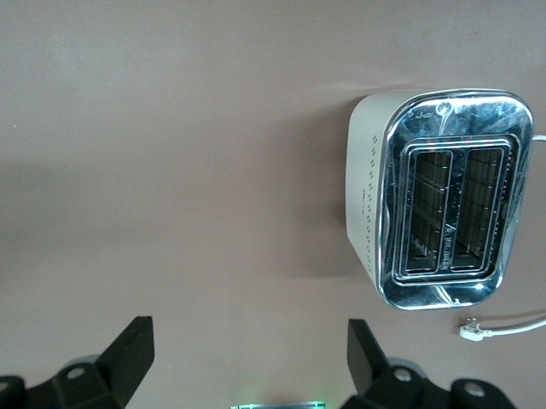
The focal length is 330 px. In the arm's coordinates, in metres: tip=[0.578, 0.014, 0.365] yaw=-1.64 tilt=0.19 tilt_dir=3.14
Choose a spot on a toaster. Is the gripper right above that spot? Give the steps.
Toaster: pixel (444, 221)
Going straight down, the gripper lands at: (262, 173)
Offset right in the picture ≈ 0.198 m
Offset up in the picture ≈ -0.019 m
Picture right, in the arm's axes = (cos(yaw), sin(yaw)) = (cos(-1.64), sin(-1.64)) = (-0.069, -0.998)
Picture up, in the arm's axes = (-sin(yaw), cos(yaw)) = (0.998, -0.069)
Move = offset right · picture right + offset up · picture up = 0.198 · (-0.069, -0.998) + (-0.019) · (0.998, -0.069) = (-0.033, -0.196) m
Goal = tip + move = (0.578, 0.014) + (-0.033, -0.196) = (0.545, -0.182) m
Length of the move = √((-0.033)² + (-0.196)²) = 0.199 m
Lined up (within 0.02 m)? 0.199 ≥ 0.02, so no
